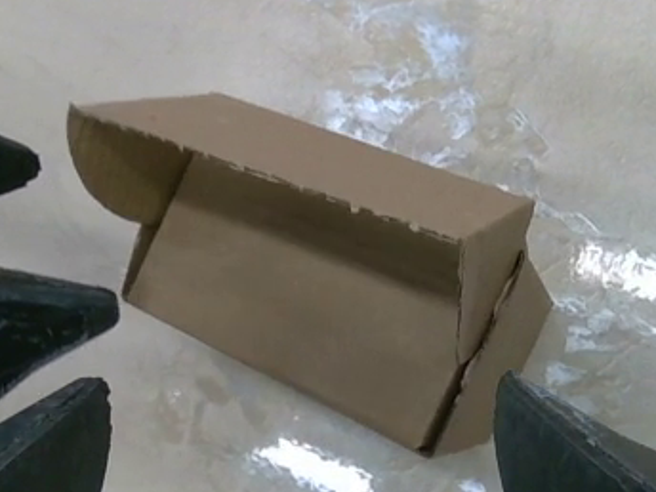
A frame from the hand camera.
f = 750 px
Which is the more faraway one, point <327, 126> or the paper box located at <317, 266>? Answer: point <327, 126>
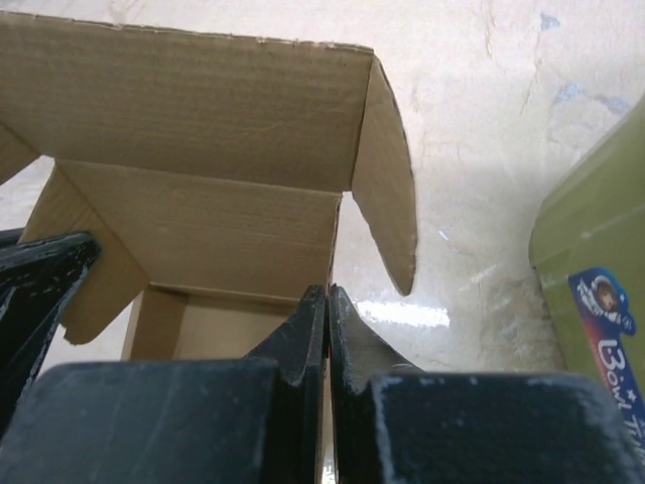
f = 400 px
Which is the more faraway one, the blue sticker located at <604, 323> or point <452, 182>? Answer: point <452, 182>
